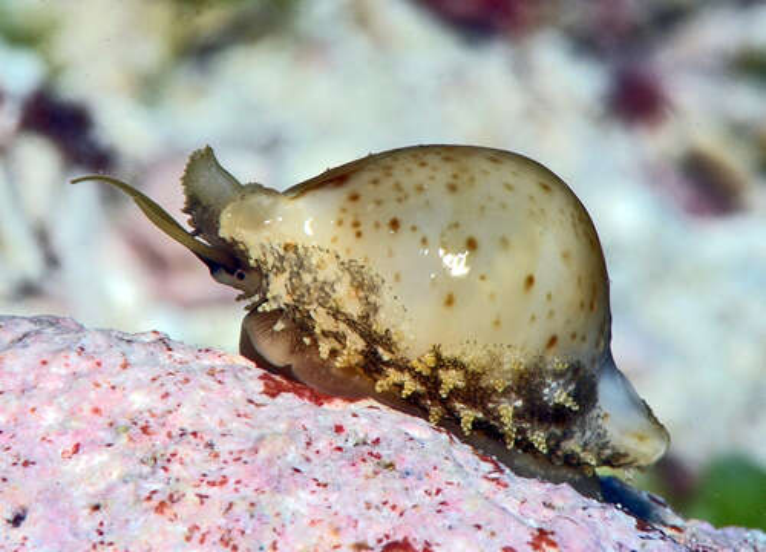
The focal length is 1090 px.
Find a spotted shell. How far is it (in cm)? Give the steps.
Location: (432, 293)
Endpoints: (184, 187), (667, 436)
Span in the image = √((667 - 184)² + (436 - 187)²) = 543 px
Actual span ≈ 2.8 cm
Depth = focal length × actual span / span in the image = 1090 × 2.8 / 543 = 5.6 cm
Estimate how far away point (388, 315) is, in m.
0.055
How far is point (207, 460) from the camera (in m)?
0.048
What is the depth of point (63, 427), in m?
0.049
